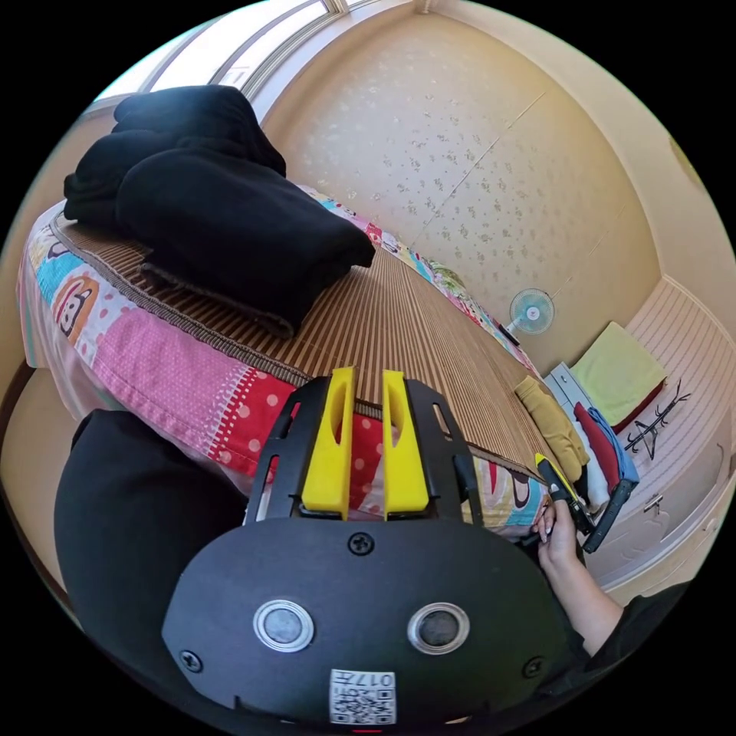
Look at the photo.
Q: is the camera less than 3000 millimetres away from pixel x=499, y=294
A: Yep.
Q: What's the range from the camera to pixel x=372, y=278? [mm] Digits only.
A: 504
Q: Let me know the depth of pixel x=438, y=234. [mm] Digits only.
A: 1495
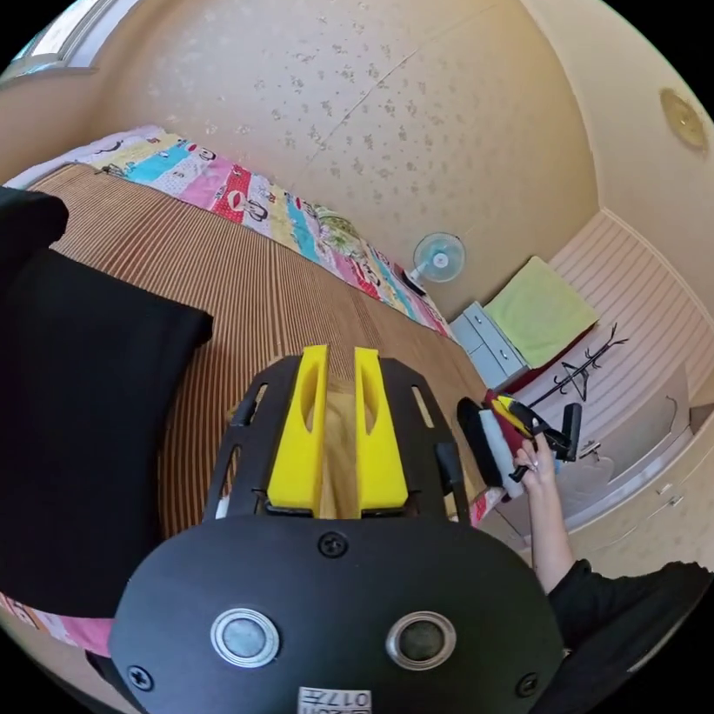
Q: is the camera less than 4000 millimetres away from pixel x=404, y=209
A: Yep.
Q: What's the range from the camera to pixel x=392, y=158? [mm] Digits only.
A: 1322
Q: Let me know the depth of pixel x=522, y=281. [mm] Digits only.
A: 2331
